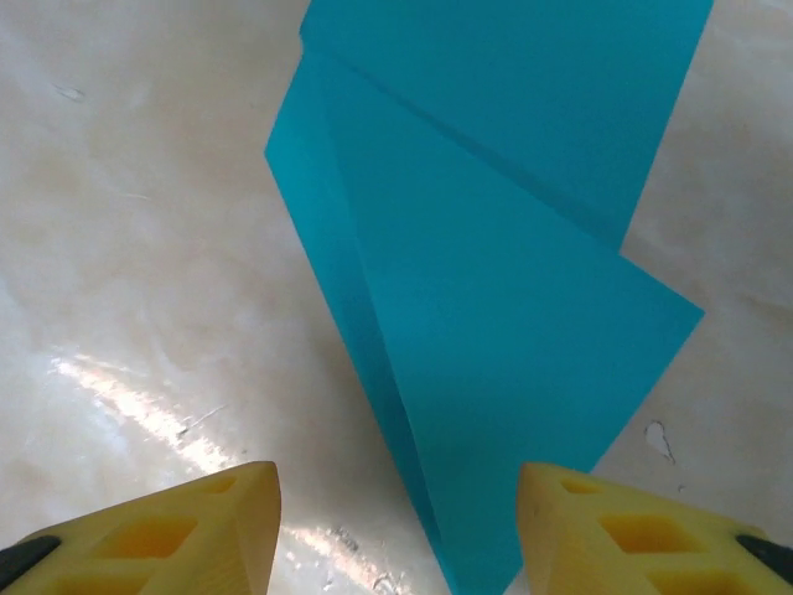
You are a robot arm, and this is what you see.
> How far do I shift left or right to line up with the teal paper at 558,89 in cm? Format: JSON Use signs: + is right.
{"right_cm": 4.3}
> What distance along the pointing axis separates the jaws from the teal paper at 558,89 in cm? Format: JSON
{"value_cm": 7.2}
> Gripper vs the teal paper at 558,89 in the camera picture: move up or move down to point straight at it? Format: JSON
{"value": "up"}
